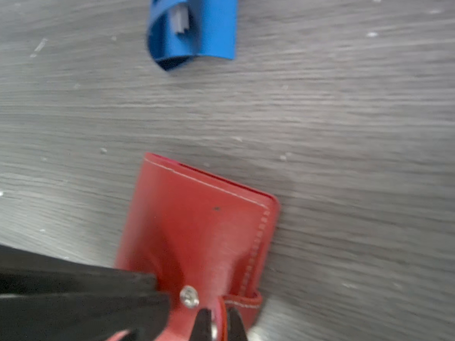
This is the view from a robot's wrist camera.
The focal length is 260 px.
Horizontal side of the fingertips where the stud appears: left
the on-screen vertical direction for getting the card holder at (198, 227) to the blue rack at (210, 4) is up
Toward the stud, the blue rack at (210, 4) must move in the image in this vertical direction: down.
